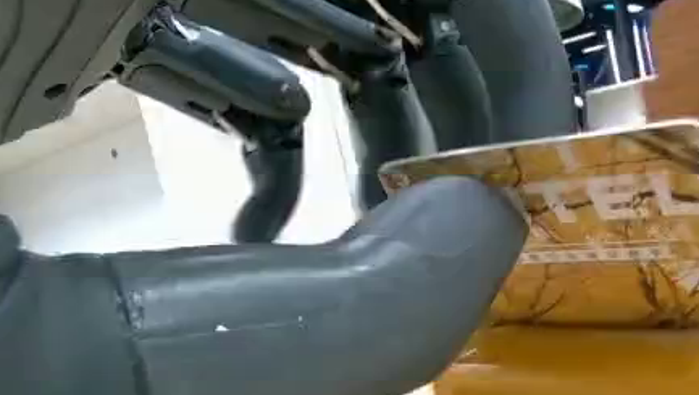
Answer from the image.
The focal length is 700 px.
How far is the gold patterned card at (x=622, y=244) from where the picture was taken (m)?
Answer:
about 0.103 m
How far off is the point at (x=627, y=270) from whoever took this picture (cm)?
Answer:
about 10.6 cm
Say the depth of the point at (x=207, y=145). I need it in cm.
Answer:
about 61.8 cm
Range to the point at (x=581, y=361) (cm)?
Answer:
about 11.6 cm
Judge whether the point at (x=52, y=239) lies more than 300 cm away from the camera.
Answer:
no
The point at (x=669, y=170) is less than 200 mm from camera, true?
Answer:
yes
